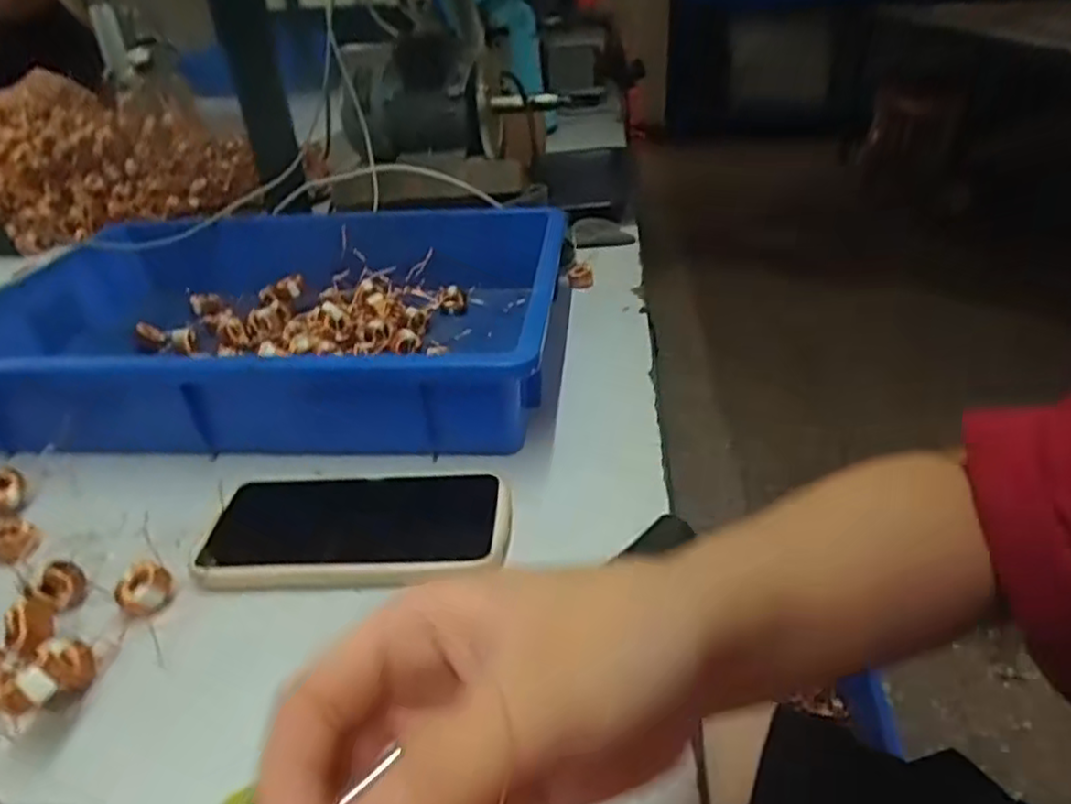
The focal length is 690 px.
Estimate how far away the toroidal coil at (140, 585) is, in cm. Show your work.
Opposite edges: (114, 590), (173, 590)
Actual span across the line of sight ≈ 2.9 cm
Apparent span = 173 - 114 = 59 px
Distance = focal length · actual span / apparent span = 690 · 2.9 / 59 = 33.9 cm
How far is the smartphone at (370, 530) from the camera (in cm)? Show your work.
Opposite edges: (197, 549), (510, 536)
Actual span across the line of sight ≈ 17.0 cm
Apparent span = √((510 - 197)² + (549 - 536)²) = 313 px
Distance = focal length · actual span / apparent span = 690 · 17.0 / 313 = 37.5 cm
